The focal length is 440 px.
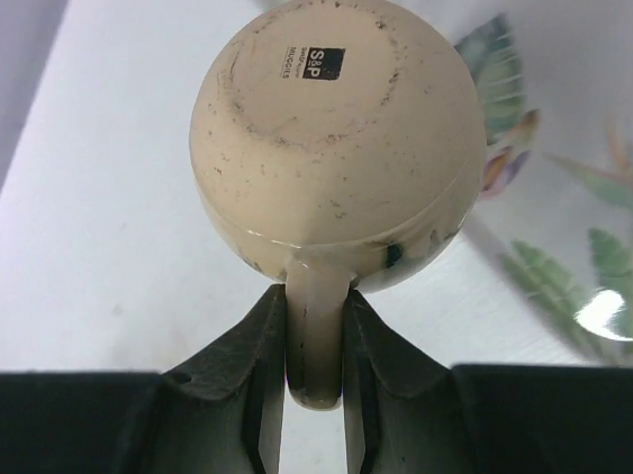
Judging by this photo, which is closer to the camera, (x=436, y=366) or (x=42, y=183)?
(x=436, y=366)

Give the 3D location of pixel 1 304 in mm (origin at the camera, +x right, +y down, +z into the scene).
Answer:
(-476, 103, 669)

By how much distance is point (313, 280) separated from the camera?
0.395ft

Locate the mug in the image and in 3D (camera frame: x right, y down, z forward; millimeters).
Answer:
[337,128], at (6, -28, 114)

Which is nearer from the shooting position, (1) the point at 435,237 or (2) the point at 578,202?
(1) the point at 435,237

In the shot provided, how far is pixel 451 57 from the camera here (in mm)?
126

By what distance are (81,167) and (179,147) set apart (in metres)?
0.162

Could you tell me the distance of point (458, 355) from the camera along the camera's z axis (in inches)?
11.29

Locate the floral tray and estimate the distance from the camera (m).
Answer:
(602, 308), 0.234 m

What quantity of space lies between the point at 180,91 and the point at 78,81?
0.155m

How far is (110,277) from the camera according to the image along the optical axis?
49.4 centimetres

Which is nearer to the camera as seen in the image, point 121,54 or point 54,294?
point 121,54

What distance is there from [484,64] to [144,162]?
31.6cm

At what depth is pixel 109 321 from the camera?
51.3 centimetres

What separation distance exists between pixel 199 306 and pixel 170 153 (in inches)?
5.67

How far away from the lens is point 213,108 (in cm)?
12.6

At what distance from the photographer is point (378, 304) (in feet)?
1.028

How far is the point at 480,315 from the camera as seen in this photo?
274mm

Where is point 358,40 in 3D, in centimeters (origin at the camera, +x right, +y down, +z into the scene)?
(1.2, -5.5, 12.4)
